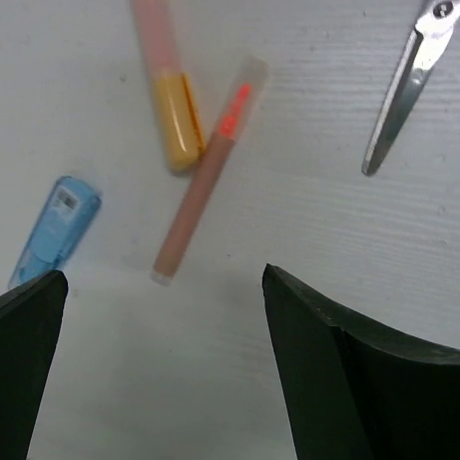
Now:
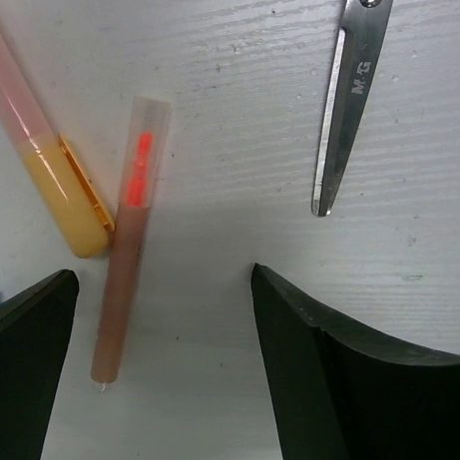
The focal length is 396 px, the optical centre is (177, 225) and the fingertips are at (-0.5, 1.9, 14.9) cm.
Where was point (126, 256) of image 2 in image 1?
[207, 176]
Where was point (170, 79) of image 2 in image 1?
[273, 50]
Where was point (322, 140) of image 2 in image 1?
[382, 113]
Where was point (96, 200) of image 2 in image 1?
[197, 126]
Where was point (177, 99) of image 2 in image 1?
[275, 66]
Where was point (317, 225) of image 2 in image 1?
[363, 181]
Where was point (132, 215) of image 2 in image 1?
[220, 143]
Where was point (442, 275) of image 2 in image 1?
out of view
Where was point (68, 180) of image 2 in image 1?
[181, 107]
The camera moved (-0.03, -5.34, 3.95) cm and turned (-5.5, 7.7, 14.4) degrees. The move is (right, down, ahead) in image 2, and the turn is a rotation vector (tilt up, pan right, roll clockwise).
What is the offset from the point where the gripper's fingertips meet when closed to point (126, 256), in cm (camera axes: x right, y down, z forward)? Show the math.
In image 1: (207, 176)
Lens distortion: small
With the camera's turn undone = (207, 176) rotated by (5.5, -7.7, -14.4) degrees = (136, 138)
Parallax in y = 138 - 256 = -118 px
Pixels from centre = 138 - 225 = -87 px
Depth = (focal length × move down - pixels from centre × move ahead) / parallax = (396 × (-5.34) - (-87) × 3.95) / (-118) = (-2114.64 - (-343.65)) / (-118) = -1770.99 / (-118) = 15.0 cm
Right of the camera = (x - centre x) × depth / focal length = (126 - 177) × 15.0 / 396 = -1.9 cm
Down from the camera = (y - centre y) × depth / focal length = (256 - 225) × 15.0 / 396 = 1.2 cm
From the fingertips = (right, down, depth) - fingertips = (-1.9, 1.2, 15.0) - (-0.5, 1.9, 14.9) = (-1.4, -0.7, 0.1) cm
Between the fingers? maybe
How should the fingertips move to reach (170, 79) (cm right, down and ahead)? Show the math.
In image 1: (273, 50)
Lens distortion: small
With the camera's turn undone = (273, 50) rotated by (5.5, -7.7, -14.4) degrees = (170, -7)
Parallax in y = -7 - 79 = -86 px
Pixels from centre = -7 - 225 = -232 px
Depth = (focal length × move down - pixels from centre × move ahead) / parallax = (396 × (-5.34) - (-232) × 3.95) / (-86) = (-2114.64 - (-916.4)) / (-86) = -1198.24 / (-86) = 13.9 cm
Right of the camera = (x - centre x) × depth / focal length = (170 - 177) × 13.9 / 396 = -0.2 cm
Down from the camera = (y - centre y) × depth / focal length = (79 - 225) × 13.9 / 396 = -5.1 cm
From the fingertips = (right, down, depth) - fingertips = (-0.2, -5.1, 13.9) - (-0.5, 1.9, 14.9) = (0.3, -7.0, -1.0) cm
Between the fingers? no
